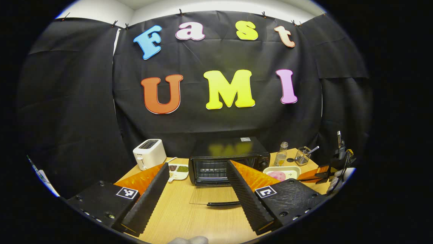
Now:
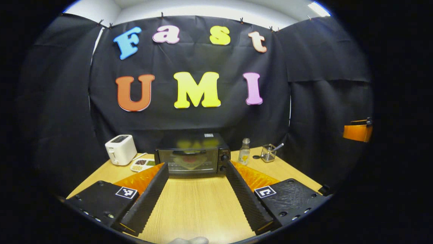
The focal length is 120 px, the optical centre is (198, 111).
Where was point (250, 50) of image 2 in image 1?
[279, 45]
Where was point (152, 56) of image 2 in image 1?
[178, 54]
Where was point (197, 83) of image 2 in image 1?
[229, 81]
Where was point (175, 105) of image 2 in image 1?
[207, 106]
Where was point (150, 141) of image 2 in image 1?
[181, 145]
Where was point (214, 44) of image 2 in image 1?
[243, 39]
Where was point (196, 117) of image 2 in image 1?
[229, 119]
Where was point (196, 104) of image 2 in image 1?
[229, 105]
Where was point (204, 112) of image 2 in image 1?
[238, 113]
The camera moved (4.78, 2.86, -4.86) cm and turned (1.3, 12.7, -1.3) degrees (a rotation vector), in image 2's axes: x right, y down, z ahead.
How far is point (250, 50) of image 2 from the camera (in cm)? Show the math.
Match in image 1: (279, 45)
Lens distortion: too large to triangulate
Estimated depth ≈ 83.9 cm
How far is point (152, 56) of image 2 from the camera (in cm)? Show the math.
Match in image 1: (178, 54)
Lens distortion: too large to triangulate
Estimated depth ≈ 77.5 cm
